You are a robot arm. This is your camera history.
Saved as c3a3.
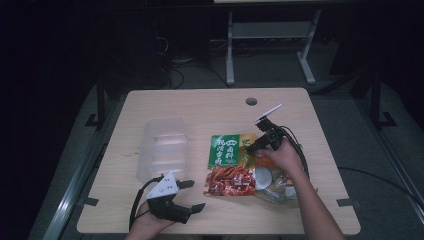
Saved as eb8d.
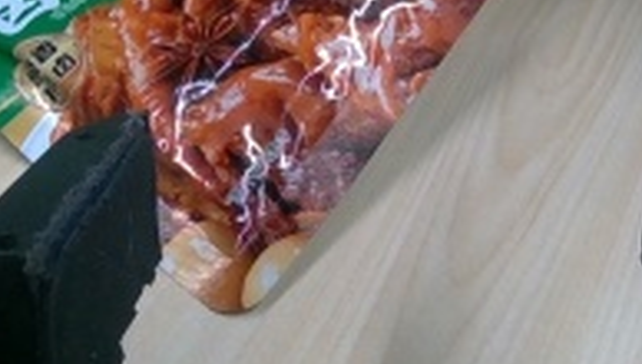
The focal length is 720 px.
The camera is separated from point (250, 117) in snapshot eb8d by 19.8 cm.
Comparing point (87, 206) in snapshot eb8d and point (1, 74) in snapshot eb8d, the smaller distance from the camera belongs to point (87, 206) in snapshot eb8d.
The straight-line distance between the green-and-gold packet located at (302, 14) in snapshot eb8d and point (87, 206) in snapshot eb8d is 14.1 cm.
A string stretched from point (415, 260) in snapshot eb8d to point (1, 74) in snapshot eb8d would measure 13.1 cm.
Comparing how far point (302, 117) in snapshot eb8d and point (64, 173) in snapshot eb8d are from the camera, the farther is point (302, 117) in snapshot eb8d.
